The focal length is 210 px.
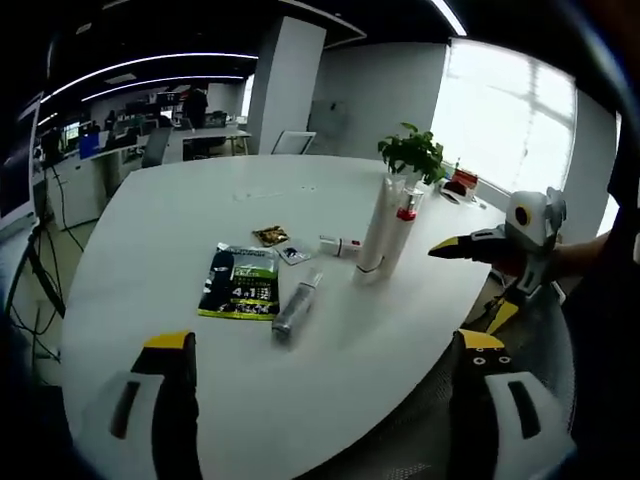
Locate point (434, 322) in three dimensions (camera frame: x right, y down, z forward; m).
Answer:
(0.182, 0.138, 0.299)

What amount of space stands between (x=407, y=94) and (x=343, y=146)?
4.538 feet

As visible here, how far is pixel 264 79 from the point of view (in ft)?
7.28

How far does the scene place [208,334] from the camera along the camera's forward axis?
0.22 metres

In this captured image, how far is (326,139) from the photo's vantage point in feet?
11.35

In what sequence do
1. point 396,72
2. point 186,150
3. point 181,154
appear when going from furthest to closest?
1. point 186,150
2. point 396,72
3. point 181,154

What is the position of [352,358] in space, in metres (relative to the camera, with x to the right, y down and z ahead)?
(0.034, 0.149, 0.233)

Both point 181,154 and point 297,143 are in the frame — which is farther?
point 181,154

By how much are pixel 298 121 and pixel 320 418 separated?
331.2 cm

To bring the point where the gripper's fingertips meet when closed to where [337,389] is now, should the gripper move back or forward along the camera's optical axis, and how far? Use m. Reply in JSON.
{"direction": "forward", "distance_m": 0.071}

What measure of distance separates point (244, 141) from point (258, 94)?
2.744ft

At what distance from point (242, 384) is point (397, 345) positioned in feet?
0.68

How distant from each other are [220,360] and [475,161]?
272.0cm

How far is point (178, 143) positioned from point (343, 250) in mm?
2275

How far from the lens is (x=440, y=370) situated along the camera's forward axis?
0.23 metres

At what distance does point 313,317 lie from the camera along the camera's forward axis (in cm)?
28.0

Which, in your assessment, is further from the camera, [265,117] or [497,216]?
[265,117]

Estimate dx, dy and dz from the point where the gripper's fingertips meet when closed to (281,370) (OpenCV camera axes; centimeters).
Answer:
(-4.7, 10.0, 8.1)

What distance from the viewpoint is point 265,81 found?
2214 mm

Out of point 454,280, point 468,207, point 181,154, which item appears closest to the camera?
point 454,280

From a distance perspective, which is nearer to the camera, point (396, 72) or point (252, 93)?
point (396, 72)

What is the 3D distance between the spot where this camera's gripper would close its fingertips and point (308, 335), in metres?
0.15

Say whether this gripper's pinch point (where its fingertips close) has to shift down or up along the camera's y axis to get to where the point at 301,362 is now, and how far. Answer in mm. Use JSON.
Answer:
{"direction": "down", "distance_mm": 95}

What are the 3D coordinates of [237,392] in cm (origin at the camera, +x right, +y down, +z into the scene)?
(-9.4, 16.4, 16.8)

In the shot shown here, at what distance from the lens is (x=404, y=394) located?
19.2 cm

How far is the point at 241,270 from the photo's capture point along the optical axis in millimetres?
323

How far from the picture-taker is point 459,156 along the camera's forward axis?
2.01 meters
